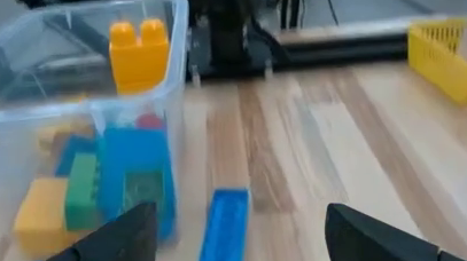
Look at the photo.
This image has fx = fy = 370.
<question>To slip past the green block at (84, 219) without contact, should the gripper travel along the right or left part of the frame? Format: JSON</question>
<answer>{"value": "right"}</answer>
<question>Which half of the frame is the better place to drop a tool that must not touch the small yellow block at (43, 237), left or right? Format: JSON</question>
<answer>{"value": "right"}</answer>
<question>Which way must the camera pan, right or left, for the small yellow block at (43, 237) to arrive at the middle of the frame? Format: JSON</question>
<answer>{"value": "left"}</answer>
